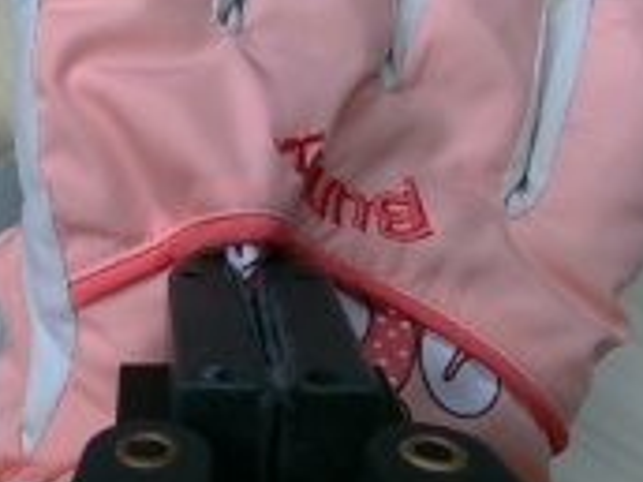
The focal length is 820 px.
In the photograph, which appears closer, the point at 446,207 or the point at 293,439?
the point at 293,439

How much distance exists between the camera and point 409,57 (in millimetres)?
123

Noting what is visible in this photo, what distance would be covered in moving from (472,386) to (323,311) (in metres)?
0.026

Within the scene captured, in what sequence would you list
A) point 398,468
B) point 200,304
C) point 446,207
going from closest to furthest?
point 398,468 → point 200,304 → point 446,207

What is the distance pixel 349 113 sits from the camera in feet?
0.388

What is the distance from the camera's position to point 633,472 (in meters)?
0.193

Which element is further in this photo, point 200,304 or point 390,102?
point 390,102

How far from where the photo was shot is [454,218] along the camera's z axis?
11.2 centimetres

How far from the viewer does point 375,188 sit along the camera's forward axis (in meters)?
0.116

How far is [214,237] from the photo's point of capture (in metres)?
0.102

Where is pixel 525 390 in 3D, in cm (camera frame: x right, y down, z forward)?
(2.4, 1.9, 10.7)

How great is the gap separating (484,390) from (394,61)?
1.96 inches

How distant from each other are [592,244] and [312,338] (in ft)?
0.156

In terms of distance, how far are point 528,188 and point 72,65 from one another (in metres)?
0.064

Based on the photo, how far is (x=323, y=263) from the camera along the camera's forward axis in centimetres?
11.2

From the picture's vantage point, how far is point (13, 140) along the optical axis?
25.1cm

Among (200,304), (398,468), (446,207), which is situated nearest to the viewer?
(398,468)

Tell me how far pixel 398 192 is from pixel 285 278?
25 millimetres

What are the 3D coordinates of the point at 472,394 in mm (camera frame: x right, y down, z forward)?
(18, 19, 106)

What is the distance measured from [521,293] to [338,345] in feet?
0.115

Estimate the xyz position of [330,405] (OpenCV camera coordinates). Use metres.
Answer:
(0.001, 0.015, 0.077)

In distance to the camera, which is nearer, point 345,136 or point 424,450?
point 424,450

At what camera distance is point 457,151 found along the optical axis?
0.119m
